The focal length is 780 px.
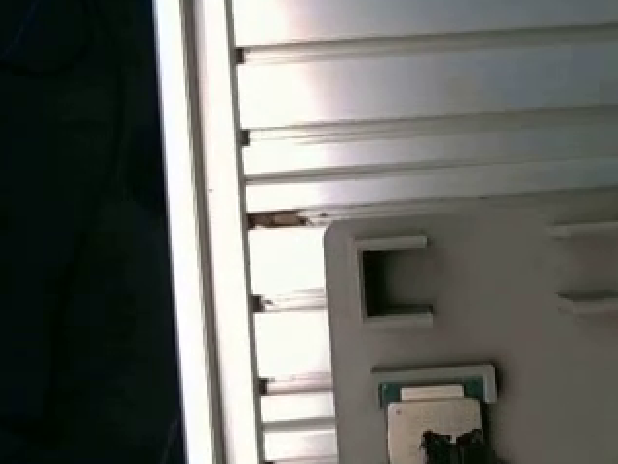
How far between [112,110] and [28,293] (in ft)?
1.015

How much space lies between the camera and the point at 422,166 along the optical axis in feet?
1.209

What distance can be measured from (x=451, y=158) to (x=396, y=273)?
6.1 centimetres

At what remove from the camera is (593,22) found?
357mm

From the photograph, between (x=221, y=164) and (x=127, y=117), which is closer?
(x=221, y=164)

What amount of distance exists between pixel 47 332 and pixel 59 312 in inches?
1.37

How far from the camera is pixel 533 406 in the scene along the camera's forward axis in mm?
357

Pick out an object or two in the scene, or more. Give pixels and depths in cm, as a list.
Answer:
- grey holder (574, 359): 35.5 cm
- table (535, 26): 36.0 cm

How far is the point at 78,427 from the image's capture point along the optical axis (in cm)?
124.5

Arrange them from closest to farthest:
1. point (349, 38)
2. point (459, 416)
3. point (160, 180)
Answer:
point (459, 416) → point (349, 38) → point (160, 180)

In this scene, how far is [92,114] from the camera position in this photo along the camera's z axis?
1.240 metres

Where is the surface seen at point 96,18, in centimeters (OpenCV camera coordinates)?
(-32.5, -33.1, 123.9)

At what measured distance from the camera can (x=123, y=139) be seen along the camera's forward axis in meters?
1.234

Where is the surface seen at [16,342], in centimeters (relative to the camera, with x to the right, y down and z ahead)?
(-44.3, 16.8, 125.4)

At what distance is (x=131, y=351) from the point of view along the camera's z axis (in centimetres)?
123.3

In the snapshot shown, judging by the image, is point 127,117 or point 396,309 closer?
point 396,309

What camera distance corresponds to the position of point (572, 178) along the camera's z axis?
1.181 feet

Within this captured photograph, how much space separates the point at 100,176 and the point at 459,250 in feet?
3.164
